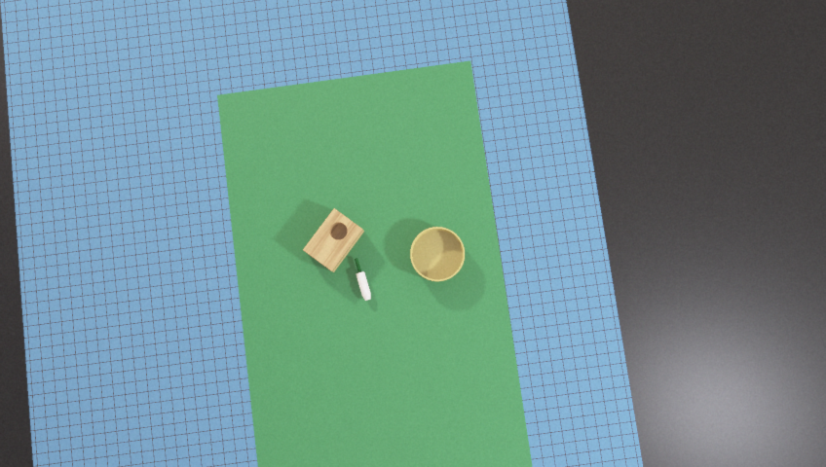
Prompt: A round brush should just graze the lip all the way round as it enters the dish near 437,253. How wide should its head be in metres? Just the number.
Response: 0.060

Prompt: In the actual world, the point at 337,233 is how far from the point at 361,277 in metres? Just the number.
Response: 0.061

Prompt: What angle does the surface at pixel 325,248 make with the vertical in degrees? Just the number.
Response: 90

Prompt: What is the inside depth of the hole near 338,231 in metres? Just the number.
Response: 0.016

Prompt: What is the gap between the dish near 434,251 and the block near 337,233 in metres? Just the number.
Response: 0.060

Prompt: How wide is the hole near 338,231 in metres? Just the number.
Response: 0.021

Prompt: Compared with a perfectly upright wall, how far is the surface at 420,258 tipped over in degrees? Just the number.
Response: 90

